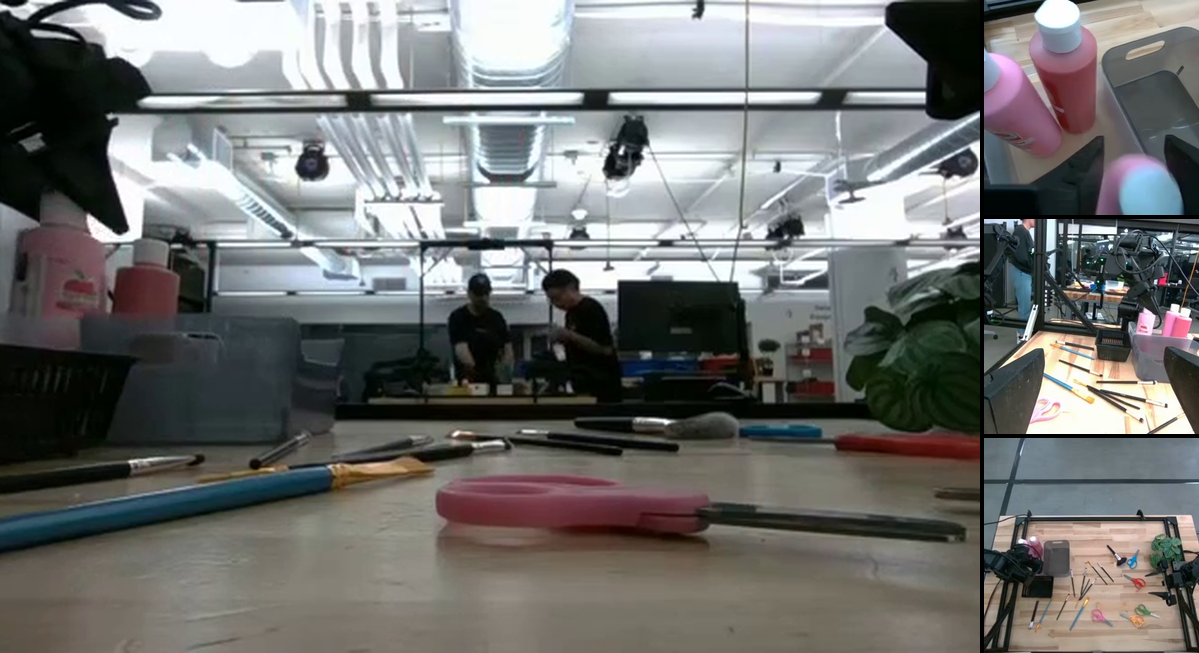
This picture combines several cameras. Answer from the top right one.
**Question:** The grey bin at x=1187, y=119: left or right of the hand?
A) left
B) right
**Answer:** B

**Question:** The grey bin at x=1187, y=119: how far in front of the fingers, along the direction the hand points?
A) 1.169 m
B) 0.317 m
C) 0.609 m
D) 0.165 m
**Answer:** D

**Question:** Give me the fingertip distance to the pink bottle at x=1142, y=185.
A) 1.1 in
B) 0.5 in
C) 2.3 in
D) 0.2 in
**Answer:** A

